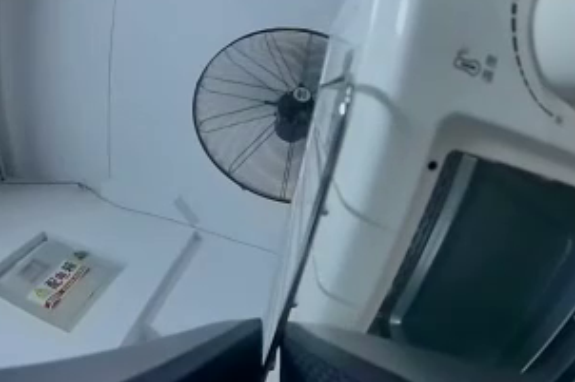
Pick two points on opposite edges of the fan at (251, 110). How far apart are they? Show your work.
Physical span ≈ 60.0 cm
Opposite edges: (236, 181), (269, 31)
Span in the image = sqrt((269 - 236)^2 + (181 - 31)^2) = 154 px
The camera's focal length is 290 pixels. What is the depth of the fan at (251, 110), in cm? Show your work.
Distance = focal length * physical span / span in the image = 290 * 60.0 / 154 = 113.0 cm
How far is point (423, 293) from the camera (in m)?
0.349
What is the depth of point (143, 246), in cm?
141.5
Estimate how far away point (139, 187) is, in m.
1.706
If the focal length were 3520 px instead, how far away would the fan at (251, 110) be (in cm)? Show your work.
Distance = focal length * physical span / span in the image = 3520 * 60.0 / 154 = 1371.4 cm
